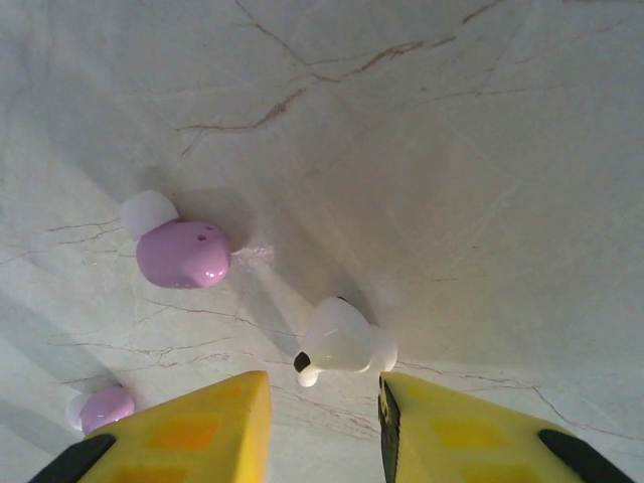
Prompt: Work out how far the surface at <417, 277> is from the camera's viewpoint. (Unit: inches) Tell me briefly.
Response: I'd say 3.5 inches.

Prompt: The surface at <163, 335> and the surface at <634, 170>: which one is nearer to the camera? Tell me briefly.
Response: The surface at <634, 170>, by the look of it.

Prompt: How far is the surface at <568, 55> from me, looking through this camera? (Unit: inches) Tell me briefly.
Response: Somewhere near 2.5 inches.

Prompt: Estimate depth: the surface at <570, 312>. (Unit: inches) Tell me briefly.
Response: Its depth is about 3.3 inches.

